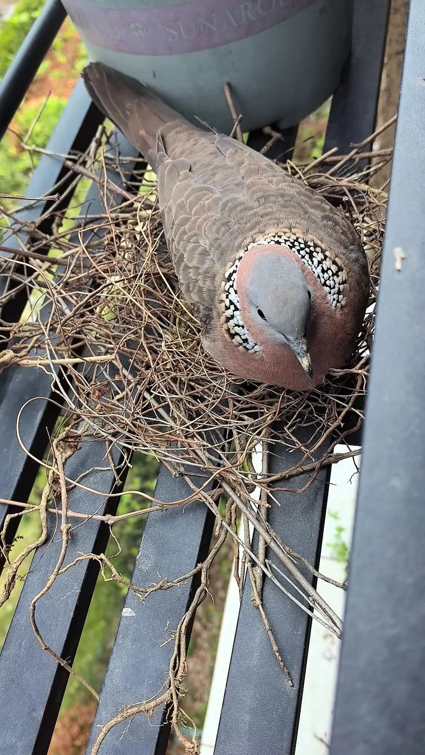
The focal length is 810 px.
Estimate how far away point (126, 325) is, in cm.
58.8
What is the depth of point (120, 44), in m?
0.558
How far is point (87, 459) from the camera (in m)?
0.559
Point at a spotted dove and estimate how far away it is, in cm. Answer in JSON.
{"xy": [246, 244], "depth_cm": 51.5}
